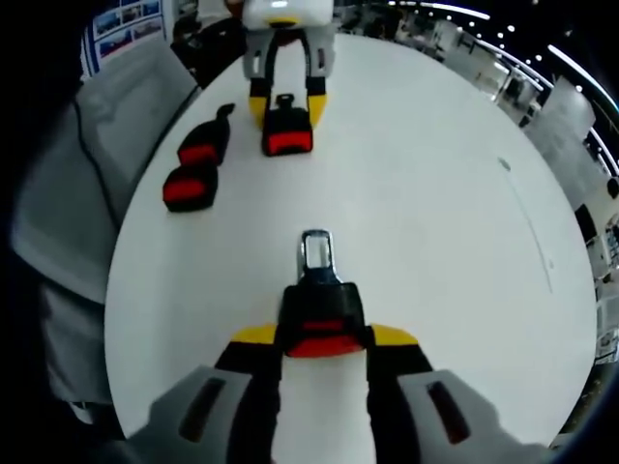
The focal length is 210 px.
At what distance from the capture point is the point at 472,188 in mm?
212

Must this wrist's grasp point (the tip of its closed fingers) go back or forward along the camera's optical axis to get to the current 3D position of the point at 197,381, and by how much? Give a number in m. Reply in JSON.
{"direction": "back", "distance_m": 0.078}

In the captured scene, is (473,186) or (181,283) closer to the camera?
(181,283)

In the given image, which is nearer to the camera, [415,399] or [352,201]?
[415,399]

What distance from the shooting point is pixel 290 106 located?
257 mm

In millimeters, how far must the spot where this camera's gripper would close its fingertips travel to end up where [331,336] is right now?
17

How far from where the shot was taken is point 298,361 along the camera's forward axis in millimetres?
122

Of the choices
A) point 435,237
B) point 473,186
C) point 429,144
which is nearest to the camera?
point 435,237

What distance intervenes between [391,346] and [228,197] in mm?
177

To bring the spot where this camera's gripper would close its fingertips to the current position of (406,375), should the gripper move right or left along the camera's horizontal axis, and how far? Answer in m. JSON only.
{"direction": "right", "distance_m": 0.029}

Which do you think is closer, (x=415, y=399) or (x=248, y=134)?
(x=415, y=399)

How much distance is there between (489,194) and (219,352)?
364mm

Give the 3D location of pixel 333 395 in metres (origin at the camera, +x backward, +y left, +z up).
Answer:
(-0.111, -0.012, -0.110)

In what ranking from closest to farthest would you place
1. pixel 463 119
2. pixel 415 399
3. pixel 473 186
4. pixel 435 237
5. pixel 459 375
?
pixel 415 399 → pixel 459 375 → pixel 435 237 → pixel 473 186 → pixel 463 119

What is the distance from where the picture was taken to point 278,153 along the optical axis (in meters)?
0.201

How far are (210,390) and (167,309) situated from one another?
119 mm

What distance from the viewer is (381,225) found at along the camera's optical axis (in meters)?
0.174

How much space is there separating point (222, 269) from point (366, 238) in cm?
11.9

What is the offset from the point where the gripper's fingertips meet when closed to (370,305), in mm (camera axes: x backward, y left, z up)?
(-17, -36, 11)

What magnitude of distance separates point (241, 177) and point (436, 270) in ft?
0.674

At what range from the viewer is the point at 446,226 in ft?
0.588

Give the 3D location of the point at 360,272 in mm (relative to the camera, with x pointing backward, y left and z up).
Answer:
(-154, -34, -27)

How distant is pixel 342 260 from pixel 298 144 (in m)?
0.126

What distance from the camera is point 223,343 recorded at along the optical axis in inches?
4.84

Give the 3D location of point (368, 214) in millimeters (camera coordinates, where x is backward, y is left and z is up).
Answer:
(-179, -47, 21)

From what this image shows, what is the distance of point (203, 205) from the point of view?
0.529ft

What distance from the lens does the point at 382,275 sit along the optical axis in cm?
15.4
